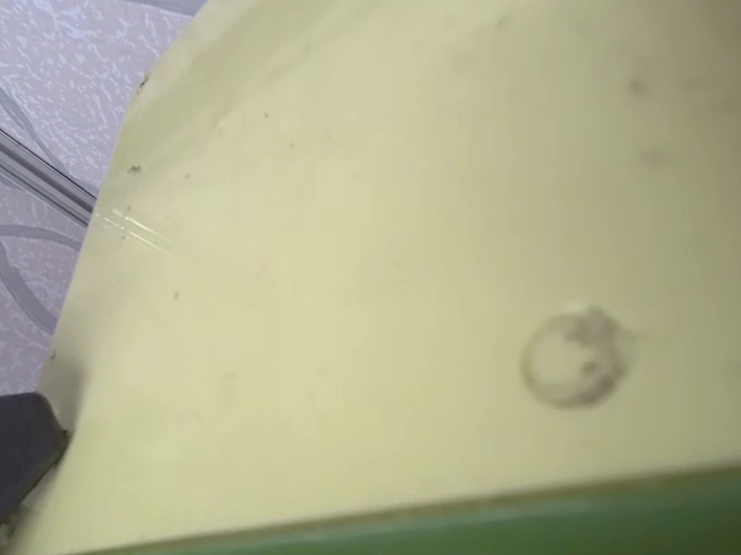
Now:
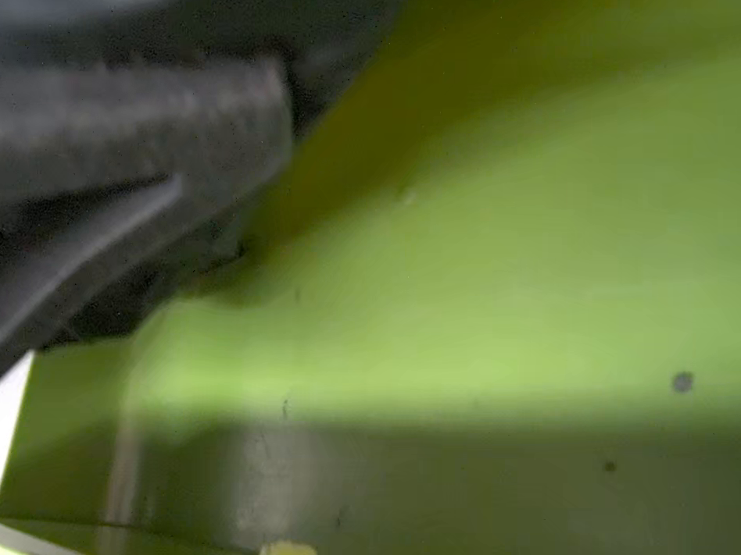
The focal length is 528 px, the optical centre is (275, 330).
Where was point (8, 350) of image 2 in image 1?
moved
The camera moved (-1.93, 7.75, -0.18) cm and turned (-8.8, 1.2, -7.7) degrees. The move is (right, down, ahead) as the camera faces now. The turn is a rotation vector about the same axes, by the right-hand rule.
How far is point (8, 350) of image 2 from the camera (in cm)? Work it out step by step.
Same point in image 1: it moved, so can't triangulate
Depth by eye ≈ 7.9 cm
